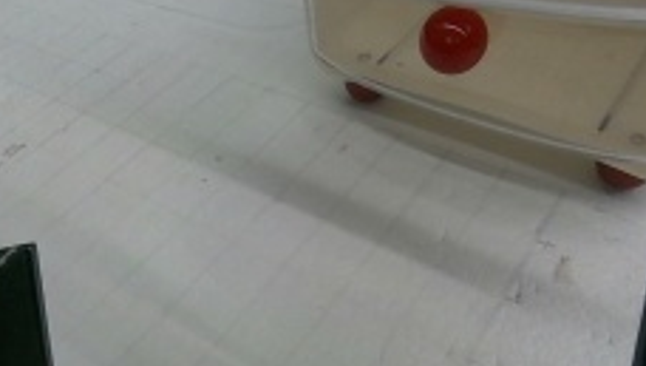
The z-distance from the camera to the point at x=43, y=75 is 26.7 centimetres.
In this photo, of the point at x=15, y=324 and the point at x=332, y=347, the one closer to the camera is the point at x=15, y=324.
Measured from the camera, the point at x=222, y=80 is 25.4 centimetres away.
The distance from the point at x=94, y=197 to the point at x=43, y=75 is 9.1 centimetres.
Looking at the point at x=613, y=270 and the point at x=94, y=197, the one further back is the point at x=94, y=197.
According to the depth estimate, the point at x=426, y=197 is 19.9 centimetres from the camera.
